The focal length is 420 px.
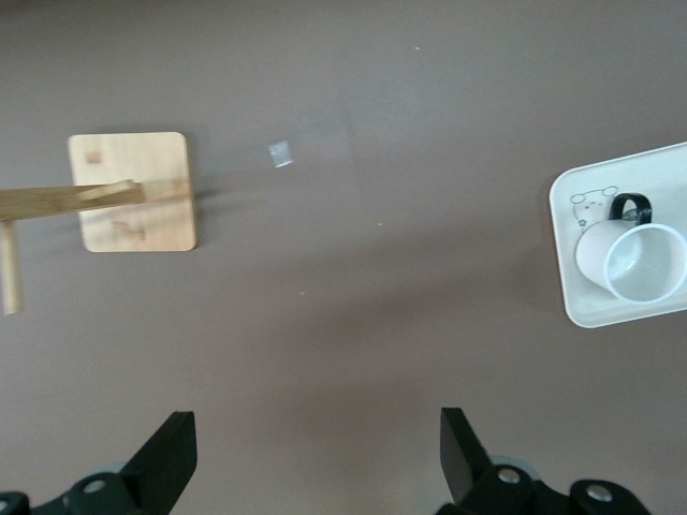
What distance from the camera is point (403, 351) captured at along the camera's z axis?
1.971 ft

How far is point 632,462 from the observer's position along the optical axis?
61.4 cm

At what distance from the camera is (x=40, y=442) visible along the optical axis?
675mm

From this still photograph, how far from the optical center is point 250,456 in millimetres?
655

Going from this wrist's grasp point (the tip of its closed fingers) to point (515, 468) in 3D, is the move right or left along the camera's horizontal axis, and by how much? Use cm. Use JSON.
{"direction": "right", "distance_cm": 5.4}

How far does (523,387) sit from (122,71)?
0.704 metres

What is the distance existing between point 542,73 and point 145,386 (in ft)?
2.337

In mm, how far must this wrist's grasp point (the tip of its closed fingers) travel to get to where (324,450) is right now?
533

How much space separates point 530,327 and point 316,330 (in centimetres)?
30.4

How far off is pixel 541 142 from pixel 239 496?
2.289 ft

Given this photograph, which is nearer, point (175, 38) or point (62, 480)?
point (175, 38)

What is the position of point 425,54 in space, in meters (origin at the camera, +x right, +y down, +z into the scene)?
(0.098, -0.259, 0.516)

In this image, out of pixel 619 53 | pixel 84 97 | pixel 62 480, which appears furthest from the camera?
pixel 62 480

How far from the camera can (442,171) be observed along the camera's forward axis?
545 millimetres

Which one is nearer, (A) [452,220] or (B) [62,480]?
(A) [452,220]

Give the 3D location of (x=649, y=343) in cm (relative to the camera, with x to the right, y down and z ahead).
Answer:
(42.4, 11.5, 57.7)

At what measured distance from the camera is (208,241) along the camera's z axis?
1.919 feet

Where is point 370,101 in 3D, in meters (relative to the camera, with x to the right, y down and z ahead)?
(0.030, -0.206, 0.531)

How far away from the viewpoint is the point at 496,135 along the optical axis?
53.1 centimetres

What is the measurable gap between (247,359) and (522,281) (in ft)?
1.345

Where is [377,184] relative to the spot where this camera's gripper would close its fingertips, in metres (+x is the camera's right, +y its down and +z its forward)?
(0.051, -0.166, 0.389)

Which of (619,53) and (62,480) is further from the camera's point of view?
(62,480)

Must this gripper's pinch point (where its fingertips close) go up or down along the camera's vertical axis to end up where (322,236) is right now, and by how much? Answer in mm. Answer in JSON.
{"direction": "up", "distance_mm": 97}

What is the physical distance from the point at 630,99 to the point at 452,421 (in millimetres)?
554

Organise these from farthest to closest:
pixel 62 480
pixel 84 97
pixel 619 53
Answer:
1. pixel 62 480
2. pixel 84 97
3. pixel 619 53

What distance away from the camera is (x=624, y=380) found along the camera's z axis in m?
0.590

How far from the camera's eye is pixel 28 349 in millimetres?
640
